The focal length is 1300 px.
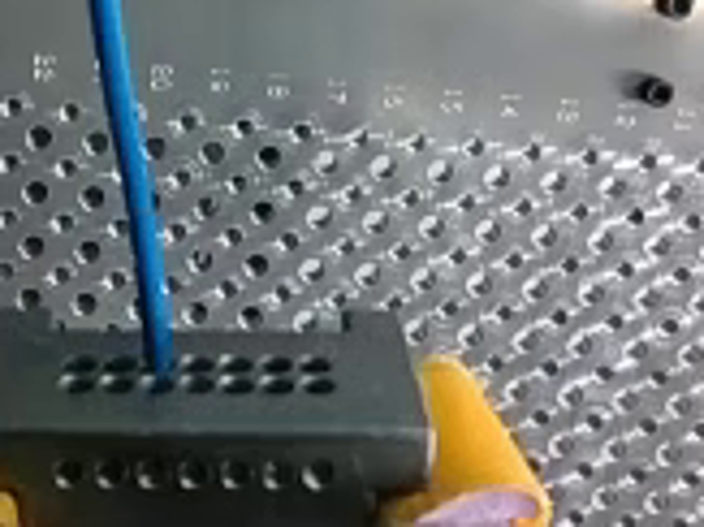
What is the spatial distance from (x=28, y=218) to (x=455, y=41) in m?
0.159

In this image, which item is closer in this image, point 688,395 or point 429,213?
point 429,213

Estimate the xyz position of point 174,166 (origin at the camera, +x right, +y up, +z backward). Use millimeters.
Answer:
(-61, 34, -445)

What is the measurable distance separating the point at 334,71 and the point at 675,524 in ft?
0.732

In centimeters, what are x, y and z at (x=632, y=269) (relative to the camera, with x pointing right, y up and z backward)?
(9.9, -0.2, -48.2)

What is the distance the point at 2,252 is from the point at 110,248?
3.8cm

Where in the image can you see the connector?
(196, 412)

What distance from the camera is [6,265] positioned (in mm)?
452

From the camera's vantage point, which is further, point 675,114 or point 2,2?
point 675,114

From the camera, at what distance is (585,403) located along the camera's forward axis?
0.498 m

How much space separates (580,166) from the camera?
0.466m

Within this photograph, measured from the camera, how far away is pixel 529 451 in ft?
1.647

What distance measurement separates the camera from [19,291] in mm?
453

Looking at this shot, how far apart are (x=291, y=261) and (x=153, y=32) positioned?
0.095 meters

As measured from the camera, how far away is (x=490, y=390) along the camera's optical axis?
491 mm

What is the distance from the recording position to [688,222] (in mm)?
480

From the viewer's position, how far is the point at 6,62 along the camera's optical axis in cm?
42.5

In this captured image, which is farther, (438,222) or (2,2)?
(438,222)
